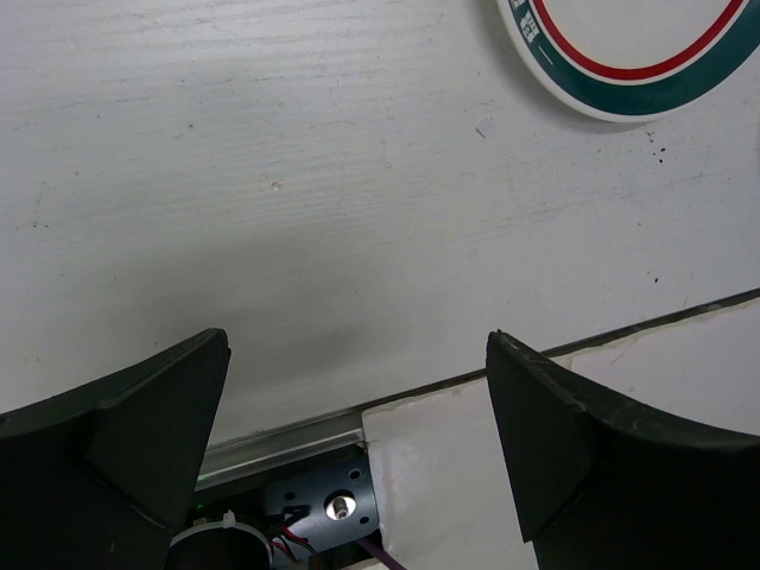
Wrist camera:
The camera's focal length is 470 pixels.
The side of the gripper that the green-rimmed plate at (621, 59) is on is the right.
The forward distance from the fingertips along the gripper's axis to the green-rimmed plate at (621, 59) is 15.6 centimeters.
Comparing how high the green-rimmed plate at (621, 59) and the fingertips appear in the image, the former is higher.
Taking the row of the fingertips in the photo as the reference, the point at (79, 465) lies below it.
